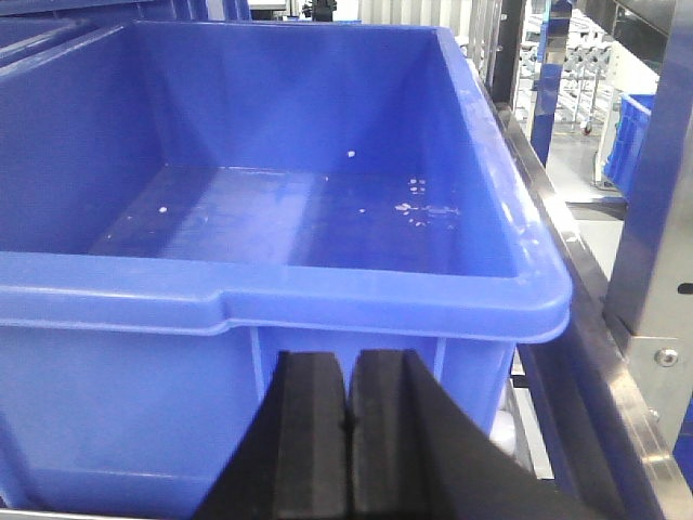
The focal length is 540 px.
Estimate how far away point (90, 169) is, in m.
0.49
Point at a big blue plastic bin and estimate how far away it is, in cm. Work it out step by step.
Position in the image: (636, 105)
Edges: (616, 185), (639, 94)
Size in the image = √((639 - 616)² + (185 - 94)²) = 94 px
Physical size ≈ 16.3 cm
Distance from the camera = focal length × physical size / size in the image = 540 × 16.3 / 94 = 93.6 cm
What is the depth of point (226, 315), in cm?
18.4
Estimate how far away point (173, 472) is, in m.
0.25
